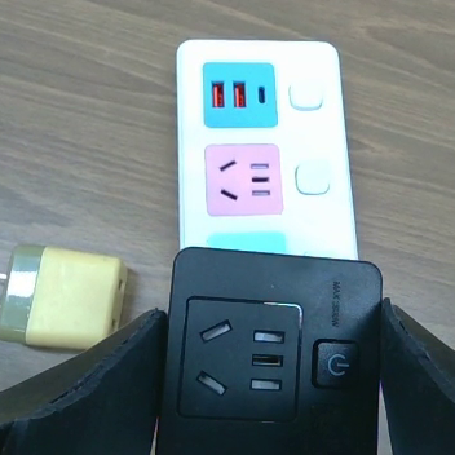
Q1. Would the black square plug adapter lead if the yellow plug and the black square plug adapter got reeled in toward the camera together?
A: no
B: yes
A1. B: yes

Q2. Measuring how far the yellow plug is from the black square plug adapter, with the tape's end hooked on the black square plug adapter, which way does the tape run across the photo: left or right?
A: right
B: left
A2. B: left

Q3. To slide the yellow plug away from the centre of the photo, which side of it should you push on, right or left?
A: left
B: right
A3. B: right

